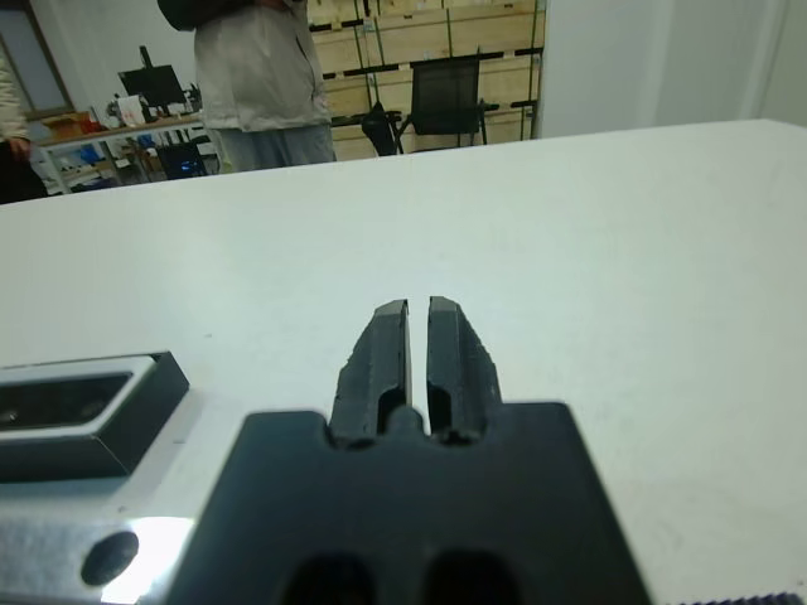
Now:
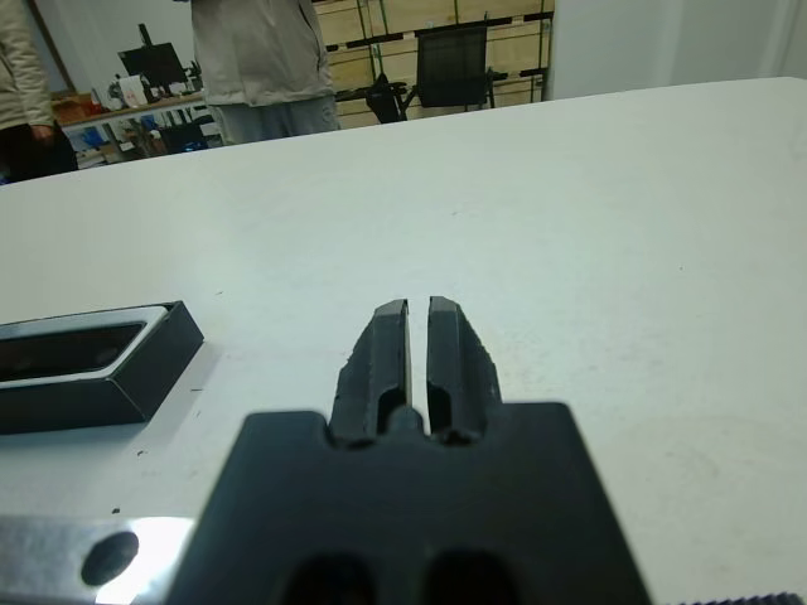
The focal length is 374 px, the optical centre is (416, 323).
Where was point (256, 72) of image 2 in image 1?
[251, 99]
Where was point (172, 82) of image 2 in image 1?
[170, 103]
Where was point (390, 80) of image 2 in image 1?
[385, 108]
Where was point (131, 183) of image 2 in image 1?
[125, 210]
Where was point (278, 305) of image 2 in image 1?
[264, 350]
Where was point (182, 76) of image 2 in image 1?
[181, 97]
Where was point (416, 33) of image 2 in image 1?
[411, 64]
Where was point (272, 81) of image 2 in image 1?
[266, 108]
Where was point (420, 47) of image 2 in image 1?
[415, 78]
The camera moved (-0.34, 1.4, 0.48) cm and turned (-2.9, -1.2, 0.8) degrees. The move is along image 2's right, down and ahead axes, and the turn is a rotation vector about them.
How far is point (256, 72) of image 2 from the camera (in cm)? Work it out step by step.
Match in image 1: (251, 99)
Lens distortion: small
Without the rotation = (251, 99) rotated by (2.9, 1.2, -0.8) degrees = (252, 77)
Shift in y = 77 − 72 = 5 px, too small to triangulate
Estimated depth ≈ 113.9 cm
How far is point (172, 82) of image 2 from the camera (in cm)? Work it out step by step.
Match in image 1: (170, 103)
Lens distortion: small
Without the rotation = (170, 103) rotated by (2.9, 1.2, -0.8) degrees = (170, 84)
Shift in x = 170 − 172 = -2 px, too small to triangulate
Estimated depth ≈ 286.1 cm
